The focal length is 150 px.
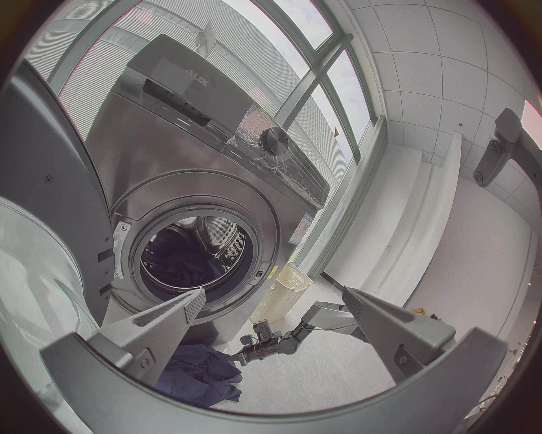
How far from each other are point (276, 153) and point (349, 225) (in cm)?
231.4

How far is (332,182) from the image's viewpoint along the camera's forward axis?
1.968m

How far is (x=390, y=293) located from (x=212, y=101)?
9.314 ft

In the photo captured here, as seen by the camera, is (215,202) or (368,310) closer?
(368,310)

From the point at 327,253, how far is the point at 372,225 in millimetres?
877

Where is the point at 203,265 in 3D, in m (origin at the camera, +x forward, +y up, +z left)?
(0.509, -0.185, 0.255)

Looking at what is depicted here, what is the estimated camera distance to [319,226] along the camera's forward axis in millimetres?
2025

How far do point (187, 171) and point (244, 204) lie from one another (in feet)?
0.455

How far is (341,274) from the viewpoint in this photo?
7.154 feet

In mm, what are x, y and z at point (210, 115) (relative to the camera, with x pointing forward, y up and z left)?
(188, 156, 92)

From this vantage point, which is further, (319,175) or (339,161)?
(339,161)

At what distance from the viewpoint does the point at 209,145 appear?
216mm

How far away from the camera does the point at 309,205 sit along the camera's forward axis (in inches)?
17.07

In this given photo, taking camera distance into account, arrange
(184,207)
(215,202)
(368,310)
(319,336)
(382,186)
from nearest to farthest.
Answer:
(368,310), (184,207), (215,202), (319,336), (382,186)

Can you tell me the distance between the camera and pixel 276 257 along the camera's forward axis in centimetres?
45.5

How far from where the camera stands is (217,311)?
40.8cm

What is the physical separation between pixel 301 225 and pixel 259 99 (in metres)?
1.059

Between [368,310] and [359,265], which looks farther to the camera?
[359,265]

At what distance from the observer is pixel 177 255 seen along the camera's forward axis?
0.470 metres

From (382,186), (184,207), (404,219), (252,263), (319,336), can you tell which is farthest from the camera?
(382,186)

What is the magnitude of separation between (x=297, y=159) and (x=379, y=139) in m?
2.488

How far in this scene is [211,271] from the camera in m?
0.533

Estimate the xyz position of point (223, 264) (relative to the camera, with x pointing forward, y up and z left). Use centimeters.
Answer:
(63.8, -21.9, 21.7)
